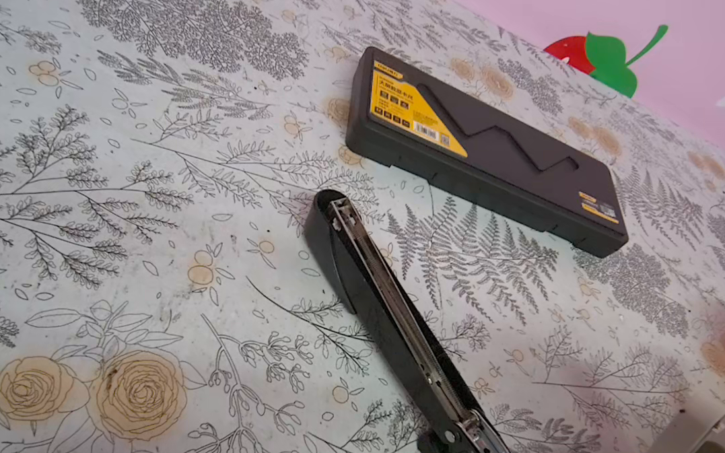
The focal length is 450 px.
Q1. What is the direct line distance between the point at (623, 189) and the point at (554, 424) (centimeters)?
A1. 29.6 centimetres

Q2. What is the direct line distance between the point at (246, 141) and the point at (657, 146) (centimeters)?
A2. 51.7 centimetres

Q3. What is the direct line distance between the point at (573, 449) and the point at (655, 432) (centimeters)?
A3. 8.6 centimetres

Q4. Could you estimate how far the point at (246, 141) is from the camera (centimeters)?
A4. 30.2 centimetres

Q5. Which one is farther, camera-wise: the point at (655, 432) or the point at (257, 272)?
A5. the point at (655, 432)

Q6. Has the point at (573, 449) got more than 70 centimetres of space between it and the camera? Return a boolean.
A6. false

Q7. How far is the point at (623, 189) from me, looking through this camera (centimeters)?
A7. 49.0 centimetres

